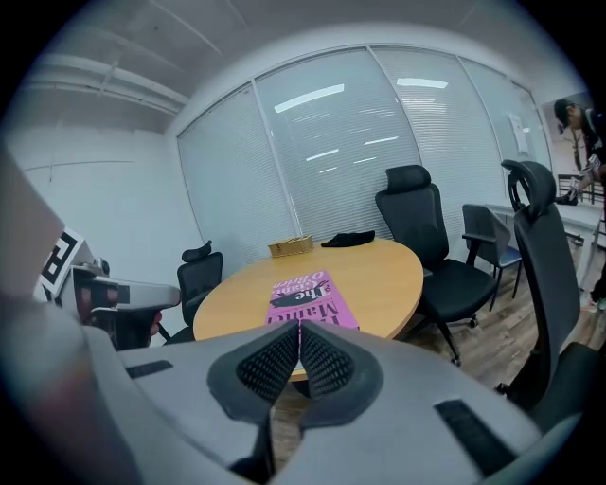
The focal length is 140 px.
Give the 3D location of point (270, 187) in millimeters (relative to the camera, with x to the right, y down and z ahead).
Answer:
(-257, -472, 1077)

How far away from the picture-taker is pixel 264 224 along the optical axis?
117.1cm

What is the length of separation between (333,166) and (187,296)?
1.58 metres

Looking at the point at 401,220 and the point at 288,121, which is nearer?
the point at 401,220

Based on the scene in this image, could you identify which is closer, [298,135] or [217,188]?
[298,135]

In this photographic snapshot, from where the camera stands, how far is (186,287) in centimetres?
103.3

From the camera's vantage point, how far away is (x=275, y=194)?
3.566 ft

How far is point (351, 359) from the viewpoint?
2.17 inches

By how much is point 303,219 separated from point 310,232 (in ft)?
0.38

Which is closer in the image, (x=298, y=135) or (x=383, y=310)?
(x=383, y=310)

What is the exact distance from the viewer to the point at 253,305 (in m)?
0.45

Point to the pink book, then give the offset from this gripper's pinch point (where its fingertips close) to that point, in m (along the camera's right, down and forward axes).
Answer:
(303, 298), offset (0.009, 0.062, 0.197)

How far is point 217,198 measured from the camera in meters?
1.19

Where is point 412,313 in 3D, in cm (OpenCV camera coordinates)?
(23.8, 14.5, 25.0)

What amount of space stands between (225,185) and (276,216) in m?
0.56

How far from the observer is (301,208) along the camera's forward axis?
107.5 cm

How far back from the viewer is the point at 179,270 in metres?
1.07

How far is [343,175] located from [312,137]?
0.36 m
